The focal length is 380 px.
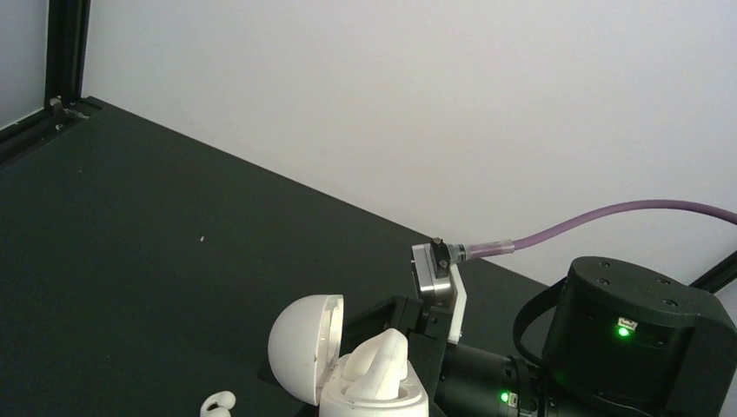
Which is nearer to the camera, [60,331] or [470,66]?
[60,331]

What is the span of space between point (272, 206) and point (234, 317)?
19.1cm

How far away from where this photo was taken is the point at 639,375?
0.175 metres

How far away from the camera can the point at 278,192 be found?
54.7cm

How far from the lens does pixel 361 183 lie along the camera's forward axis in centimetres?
62.5

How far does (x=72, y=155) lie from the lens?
0.411 m

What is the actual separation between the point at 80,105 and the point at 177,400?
1.479 feet

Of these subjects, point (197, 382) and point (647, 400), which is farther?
point (197, 382)

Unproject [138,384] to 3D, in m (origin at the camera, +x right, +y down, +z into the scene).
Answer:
(-0.170, 0.126, 0.273)

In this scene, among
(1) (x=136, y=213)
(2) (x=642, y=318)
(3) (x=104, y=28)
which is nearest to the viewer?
(2) (x=642, y=318)

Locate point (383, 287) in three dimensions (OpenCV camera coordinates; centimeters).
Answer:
(1.6, 9.8, 49.4)

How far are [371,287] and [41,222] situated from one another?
1.118 ft

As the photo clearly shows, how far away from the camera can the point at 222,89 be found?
531mm

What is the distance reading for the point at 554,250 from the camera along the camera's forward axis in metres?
0.730

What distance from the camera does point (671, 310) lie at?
165 mm

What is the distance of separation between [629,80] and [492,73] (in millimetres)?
207

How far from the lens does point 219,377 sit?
304mm

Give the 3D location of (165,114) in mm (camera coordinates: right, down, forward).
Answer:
(-300, -142, 546)

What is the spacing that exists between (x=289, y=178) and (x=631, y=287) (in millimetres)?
490

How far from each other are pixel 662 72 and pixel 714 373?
1.776 feet

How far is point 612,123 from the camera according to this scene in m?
0.586

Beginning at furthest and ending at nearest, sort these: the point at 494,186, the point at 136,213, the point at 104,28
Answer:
the point at 494,186 > the point at 104,28 > the point at 136,213

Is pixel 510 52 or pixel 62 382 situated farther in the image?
pixel 510 52
